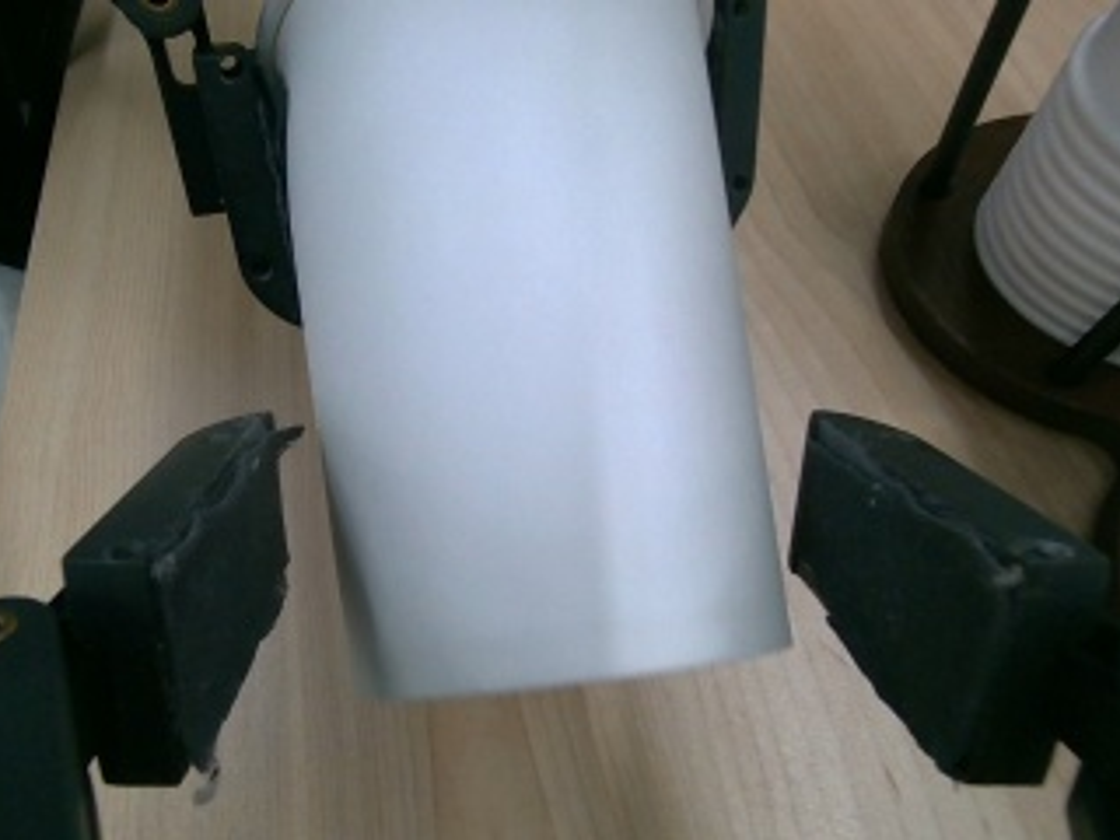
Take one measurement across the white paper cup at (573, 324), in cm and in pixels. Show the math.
Physical size: about 5.4 cm
Edges: (309, 362), (735, 301)
Apparent size = sqrt((735 - 309)^2 + (362 - 301)^2) = 430 px
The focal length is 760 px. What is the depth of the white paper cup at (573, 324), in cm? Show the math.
Depth = focal length * physical size / apparent size = 760 * 5.4 / 430 = 9.5 cm
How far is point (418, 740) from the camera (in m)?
0.17
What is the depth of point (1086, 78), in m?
0.16
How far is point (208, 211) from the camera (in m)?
0.11
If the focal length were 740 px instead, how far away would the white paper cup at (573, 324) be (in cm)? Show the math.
Depth = focal length * physical size / apparent size = 740 * 5.4 / 430 = 9.3 cm
